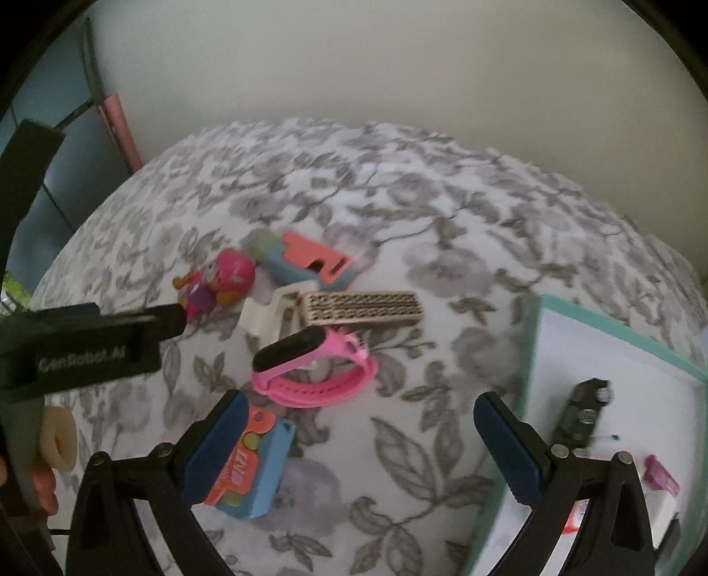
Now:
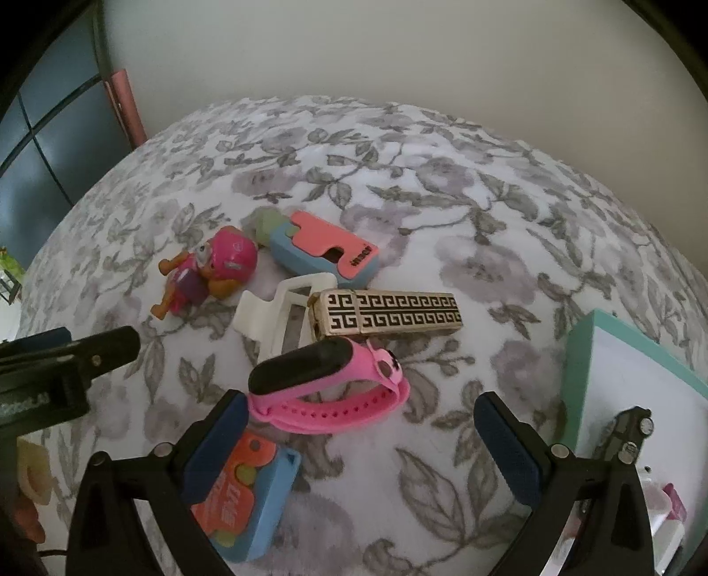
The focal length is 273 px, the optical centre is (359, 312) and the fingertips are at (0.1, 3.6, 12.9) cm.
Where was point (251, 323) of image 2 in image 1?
[252, 324]
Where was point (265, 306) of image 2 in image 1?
[263, 310]
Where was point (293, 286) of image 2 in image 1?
[285, 293]
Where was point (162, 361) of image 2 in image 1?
[178, 361]
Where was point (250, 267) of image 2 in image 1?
[250, 280]
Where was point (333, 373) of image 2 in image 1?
[311, 351]
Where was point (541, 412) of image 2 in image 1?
[500, 387]
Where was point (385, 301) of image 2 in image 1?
[355, 299]
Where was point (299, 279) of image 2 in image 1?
[289, 287]
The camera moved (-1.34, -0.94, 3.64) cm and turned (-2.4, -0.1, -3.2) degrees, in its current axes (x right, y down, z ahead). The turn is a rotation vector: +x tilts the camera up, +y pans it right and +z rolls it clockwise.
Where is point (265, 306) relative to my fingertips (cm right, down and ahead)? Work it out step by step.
Same point in image 1: (263, 310)
Lens distortion: small
With the camera's turn undone = (263, 310) rotated by (2.4, 0.1, 3.2) degrees = (264, 293)
Parallax in y = 293 − 306 = -13 px
Pixels from centre = 293 − 312 = -19 px
Depth = (focal length × move down − pixels from centre × move ahead) / parallax = (273 × (-0.94) − (-19) × 3.64) / (-13) = (-256.62 − (-69.16)) / (-13) = -187.46 / (-13) = 14.4 cm
Right of the camera ≈ -5.2 cm
Down from the camera ≈ -0.3 cm
Offset = (right, down, depth) − fingertips = (-5.2, -0.3, 14.4) − (0.1, 3.6, 12.9) = (-5.3, -3.9, 1.5) cm
If I closed now, would that point be between the fingertips? no
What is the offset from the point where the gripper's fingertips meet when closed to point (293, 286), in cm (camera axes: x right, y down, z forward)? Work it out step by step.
Same point in image 1: (285, 293)
Lens distortion: small
With the camera's turn undone = (285, 293) rotated by (2.4, 0.1, 3.2) degrees = (287, 277)
Parallax in y = 277 − 286 = -9 px, too small to triangulate
Estimated depth ≈ 14.0 cm
Right of the camera = (x − centre x) × depth / focal length = (293 − 359) × 14.0 / 273 = -3.4 cm
Down from the camera = (y − centre y) × depth / focal length = (286 − 312) × 14.0 / 273 = -1.3 cm
Offset = (right, down, depth) − fingertips = (-3.4, -1.3, 14.0) − (0.1, 3.6, 12.9) = (-3.5, -4.9, 1.1) cm
If I closed now, would that point be between the fingertips? no
